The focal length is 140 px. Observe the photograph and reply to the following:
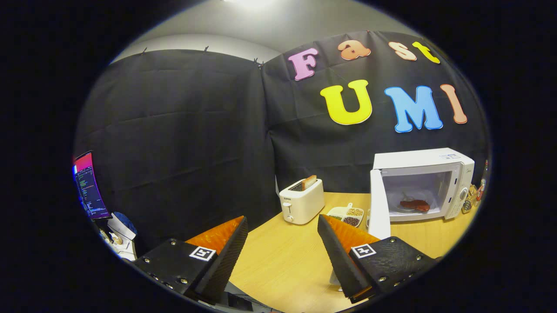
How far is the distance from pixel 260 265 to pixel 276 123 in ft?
3.17

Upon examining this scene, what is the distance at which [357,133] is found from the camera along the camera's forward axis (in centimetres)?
71.5

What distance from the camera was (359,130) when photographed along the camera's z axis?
70.4cm

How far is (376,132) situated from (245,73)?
1020 mm

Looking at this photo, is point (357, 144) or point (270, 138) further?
point (270, 138)

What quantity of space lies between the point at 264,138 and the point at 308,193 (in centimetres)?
61.6

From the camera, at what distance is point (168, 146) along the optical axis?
1.798 feet

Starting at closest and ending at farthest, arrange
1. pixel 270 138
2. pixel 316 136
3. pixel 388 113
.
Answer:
1. pixel 388 113
2. pixel 316 136
3. pixel 270 138

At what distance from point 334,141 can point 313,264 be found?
726mm

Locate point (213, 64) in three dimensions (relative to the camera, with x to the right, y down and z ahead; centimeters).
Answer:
(-48.2, -79.1, 67.5)

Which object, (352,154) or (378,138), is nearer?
(378,138)

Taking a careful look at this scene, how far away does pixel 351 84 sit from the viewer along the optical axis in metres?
0.66

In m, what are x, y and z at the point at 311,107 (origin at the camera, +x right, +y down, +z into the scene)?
(0.188, -0.403, 0.842)

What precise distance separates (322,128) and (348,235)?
2.683 ft

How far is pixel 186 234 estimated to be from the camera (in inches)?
22.56

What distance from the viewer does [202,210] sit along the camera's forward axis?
0.67 meters

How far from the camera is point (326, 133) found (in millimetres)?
820

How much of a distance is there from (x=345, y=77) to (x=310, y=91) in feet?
0.87

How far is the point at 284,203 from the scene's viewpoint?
514 millimetres

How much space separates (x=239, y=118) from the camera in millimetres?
851

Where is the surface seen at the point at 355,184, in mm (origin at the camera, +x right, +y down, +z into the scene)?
(434, 152, 759)

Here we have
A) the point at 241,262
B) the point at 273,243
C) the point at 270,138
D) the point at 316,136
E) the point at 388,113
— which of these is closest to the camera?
the point at 241,262
